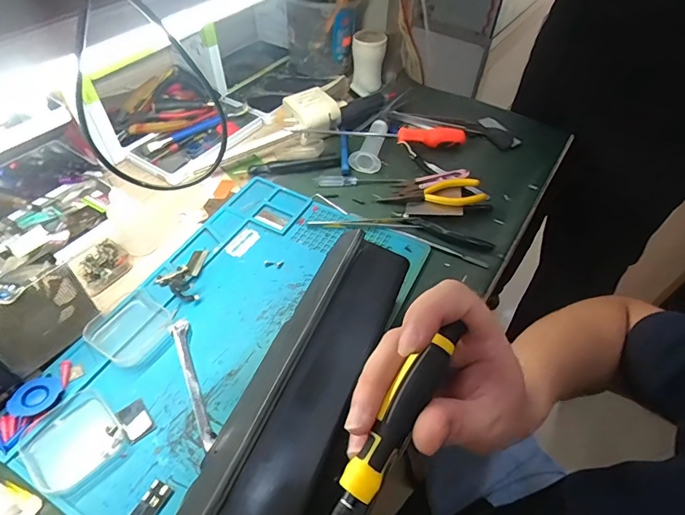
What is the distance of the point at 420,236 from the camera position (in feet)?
1.60

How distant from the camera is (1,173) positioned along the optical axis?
21.06 inches

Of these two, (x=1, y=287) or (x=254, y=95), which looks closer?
(x=1, y=287)

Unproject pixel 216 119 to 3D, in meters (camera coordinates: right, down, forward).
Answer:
(-0.188, -0.206, 0.622)

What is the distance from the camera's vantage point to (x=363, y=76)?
71.9 cm

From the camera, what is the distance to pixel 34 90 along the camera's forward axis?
17.97 inches

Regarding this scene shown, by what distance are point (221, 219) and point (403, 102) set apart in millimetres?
388

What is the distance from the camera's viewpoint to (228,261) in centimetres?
46.3

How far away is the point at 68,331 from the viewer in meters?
0.39

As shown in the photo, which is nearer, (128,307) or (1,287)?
(1,287)

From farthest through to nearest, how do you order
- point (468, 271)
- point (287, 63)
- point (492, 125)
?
point (287, 63)
point (492, 125)
point (468, 271)

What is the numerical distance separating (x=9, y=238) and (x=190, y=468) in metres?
0.36

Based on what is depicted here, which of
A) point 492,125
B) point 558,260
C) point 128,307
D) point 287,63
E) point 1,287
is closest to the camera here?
point 1,287

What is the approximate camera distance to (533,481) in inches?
22.13

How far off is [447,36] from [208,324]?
121.3 centimetres

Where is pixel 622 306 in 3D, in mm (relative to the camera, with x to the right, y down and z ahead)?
(260, 46, 387)

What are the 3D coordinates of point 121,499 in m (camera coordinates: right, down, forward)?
(-0.165, 0.180, 0.309)

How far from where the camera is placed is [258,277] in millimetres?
448

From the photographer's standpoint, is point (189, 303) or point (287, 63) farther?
point (287, 63)

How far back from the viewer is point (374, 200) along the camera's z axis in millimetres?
533

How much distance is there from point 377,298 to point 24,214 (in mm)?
424

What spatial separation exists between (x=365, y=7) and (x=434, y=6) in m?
0.74

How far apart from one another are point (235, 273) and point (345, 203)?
0.17 metres
